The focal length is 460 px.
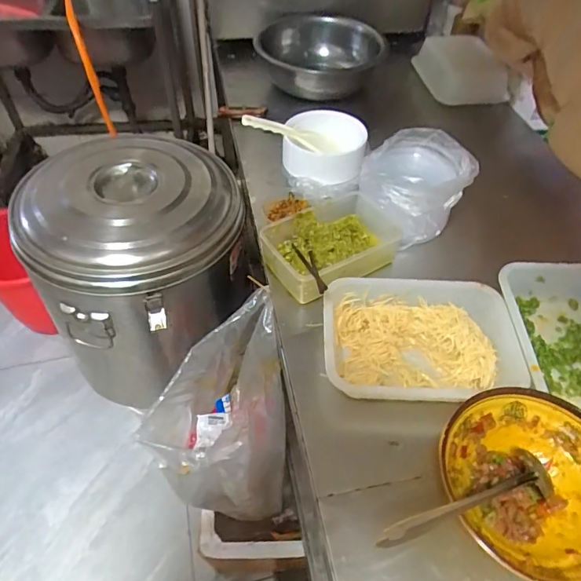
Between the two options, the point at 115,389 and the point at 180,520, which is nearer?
the point at 115,389

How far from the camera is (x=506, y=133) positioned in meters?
1.294

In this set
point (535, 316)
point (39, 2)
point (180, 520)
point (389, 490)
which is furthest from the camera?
point (39, 2)

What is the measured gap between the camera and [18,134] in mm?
2214

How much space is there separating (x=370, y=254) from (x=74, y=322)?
1.787 feet

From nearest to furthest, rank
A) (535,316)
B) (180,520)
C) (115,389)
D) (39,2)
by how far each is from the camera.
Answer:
(535,316), (115,389), (180,520), (39,2)

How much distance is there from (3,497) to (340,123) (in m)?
1.380

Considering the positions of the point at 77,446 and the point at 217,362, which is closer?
the point at 217,362

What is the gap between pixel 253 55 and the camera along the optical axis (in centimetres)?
139.7

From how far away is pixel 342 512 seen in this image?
58.8 cm

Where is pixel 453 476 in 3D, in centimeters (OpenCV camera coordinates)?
(20.1, 23.0, 56.6)

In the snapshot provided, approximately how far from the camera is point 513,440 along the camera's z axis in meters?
0.627

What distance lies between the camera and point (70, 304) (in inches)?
31.41

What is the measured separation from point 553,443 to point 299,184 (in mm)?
635

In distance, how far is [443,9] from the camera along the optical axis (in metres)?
1.525

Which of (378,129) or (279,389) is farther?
(378,129)

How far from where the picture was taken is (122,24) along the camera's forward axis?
66.89 inches

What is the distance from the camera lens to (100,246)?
0.771m

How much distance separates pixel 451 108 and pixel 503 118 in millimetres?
143

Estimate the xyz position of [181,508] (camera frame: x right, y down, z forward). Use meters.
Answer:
(-0.301, 0.604, 1.269)

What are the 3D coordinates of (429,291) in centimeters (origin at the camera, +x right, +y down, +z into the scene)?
(23.1, 0.2, 76.5)

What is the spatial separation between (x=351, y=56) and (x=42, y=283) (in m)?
1.042

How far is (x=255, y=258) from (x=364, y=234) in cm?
52.2
